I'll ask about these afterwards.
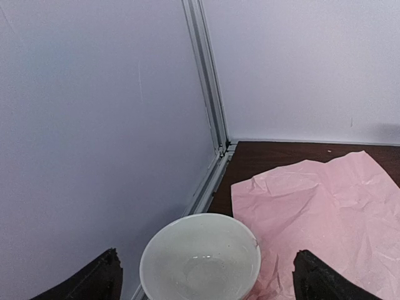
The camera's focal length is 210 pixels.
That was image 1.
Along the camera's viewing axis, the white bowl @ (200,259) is 221 millimeters out.
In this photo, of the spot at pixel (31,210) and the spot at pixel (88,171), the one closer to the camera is the spot at pixel (31,210).
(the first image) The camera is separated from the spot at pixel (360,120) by 370 millimeters.
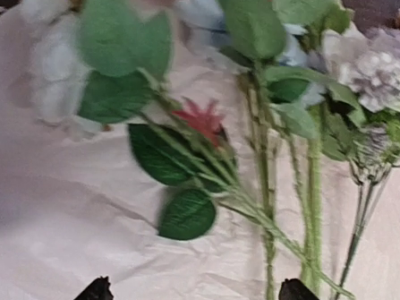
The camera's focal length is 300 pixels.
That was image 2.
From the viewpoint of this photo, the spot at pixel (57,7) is 137 millimeters away.
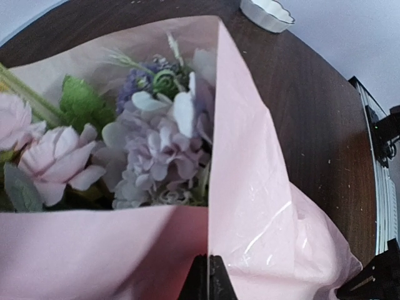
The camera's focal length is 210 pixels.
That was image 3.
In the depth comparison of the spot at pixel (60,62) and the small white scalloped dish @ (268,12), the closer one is the spot at pixel (60,62).
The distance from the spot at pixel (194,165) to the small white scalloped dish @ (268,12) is 410 millimeters.
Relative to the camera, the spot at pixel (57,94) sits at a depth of 163 millimeters.
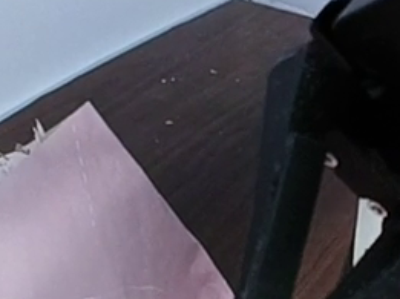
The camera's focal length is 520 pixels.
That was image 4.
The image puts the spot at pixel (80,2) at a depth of 612 millimeters.
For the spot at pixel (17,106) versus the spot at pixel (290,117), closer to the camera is the spot at pixel (290,117).
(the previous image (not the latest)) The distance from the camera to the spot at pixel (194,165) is 114 millimeters.
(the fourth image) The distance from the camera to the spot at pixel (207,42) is 666 millimeters.
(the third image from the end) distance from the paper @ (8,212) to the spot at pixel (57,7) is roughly 118 millimeters
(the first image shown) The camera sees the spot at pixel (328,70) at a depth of 347 millimeters.
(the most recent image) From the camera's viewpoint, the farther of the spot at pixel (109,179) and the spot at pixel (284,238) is the spot at pixel (109,179).
